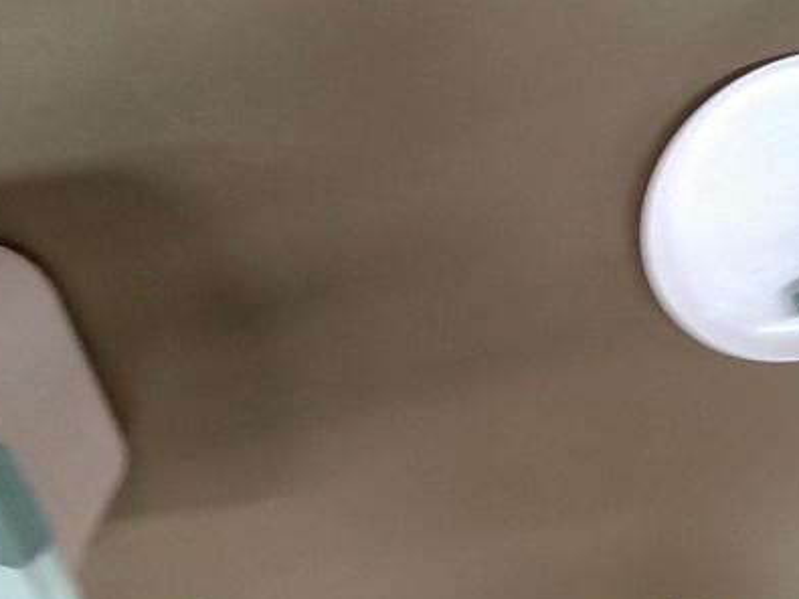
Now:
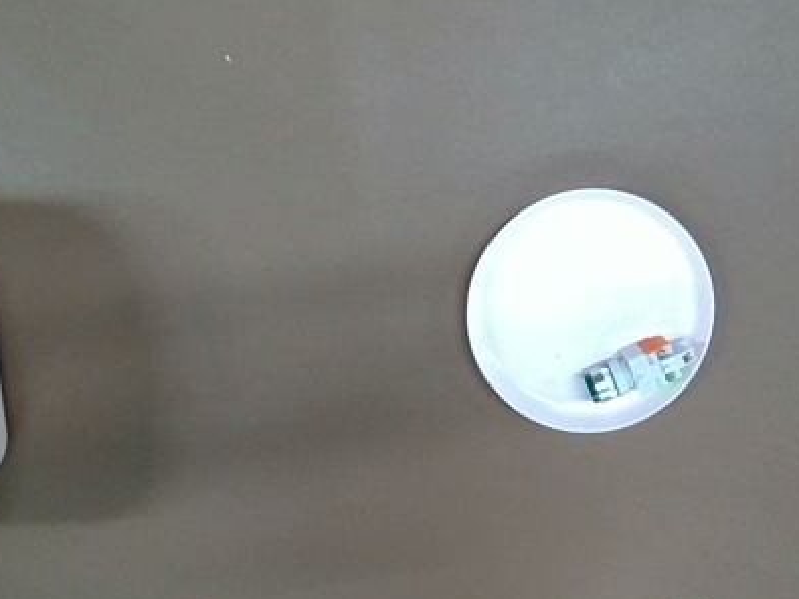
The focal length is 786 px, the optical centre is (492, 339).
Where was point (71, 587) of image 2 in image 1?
[228, 567]
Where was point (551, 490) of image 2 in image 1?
[751, 421]
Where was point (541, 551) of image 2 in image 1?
[740, 484]
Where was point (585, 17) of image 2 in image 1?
out of view
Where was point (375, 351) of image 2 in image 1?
[527, 292]
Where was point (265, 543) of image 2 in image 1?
[426, 507]
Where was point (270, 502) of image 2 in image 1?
[424, 468]
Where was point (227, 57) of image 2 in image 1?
out of view
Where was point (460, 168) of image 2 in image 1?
[618, 45]
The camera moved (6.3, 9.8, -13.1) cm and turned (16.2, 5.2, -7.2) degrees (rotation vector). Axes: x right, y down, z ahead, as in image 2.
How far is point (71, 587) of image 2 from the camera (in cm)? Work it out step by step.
Match in image 1: (228, 567)
Lens distortion: small
Corrected for the turn = (228, 567) rotated by (-16.2, -5.2, 7.2) degrees = (57, 804)
Parallax in y = 804 - 587 = 217 px
Pixels from centre = 804 - 339 = 465 px
Depth = (focal length * move down - pixels from centre * move ahead) / parallax = (786 * 9.8 - 465 * (-13.1)) / 217 = (7702.8 - (-6091.5)) / 217 = 13794.3 / 217 = 63.6 cm
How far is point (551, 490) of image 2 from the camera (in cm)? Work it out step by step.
Match in image 1: (751, 421)
Lens distortion: small
Corrected for the turn = (751, 421) rotated by (-16.2, -5.2, 7.2) degrees = (663, 683)
Parallax in y = 683 - 490 = 193 px
Pixels from centre = 683 - 339 = 344 px
Depth = (focal length * move down - pixels from centre * move ahead) / parallax = (786 * 9.8 - 344 * (-13.1)) / 193 = (7702.8 - (-4506.4)) / 193 = 12209.2 / 193 = 63.3 cm
